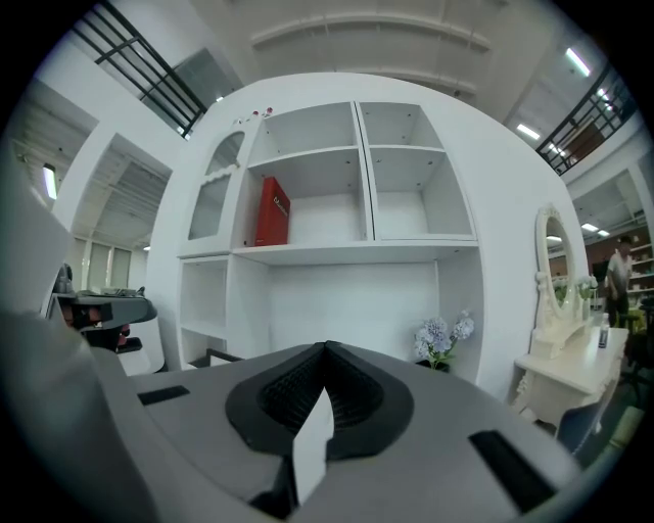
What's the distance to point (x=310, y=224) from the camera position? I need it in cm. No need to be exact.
65 cm.

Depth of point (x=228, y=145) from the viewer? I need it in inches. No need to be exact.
20 in.

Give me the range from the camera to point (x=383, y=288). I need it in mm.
562 mm.

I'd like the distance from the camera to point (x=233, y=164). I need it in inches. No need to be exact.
18 in.

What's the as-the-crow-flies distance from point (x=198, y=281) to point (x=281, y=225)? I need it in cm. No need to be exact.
43 cm.

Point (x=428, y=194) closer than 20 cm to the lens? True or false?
False.

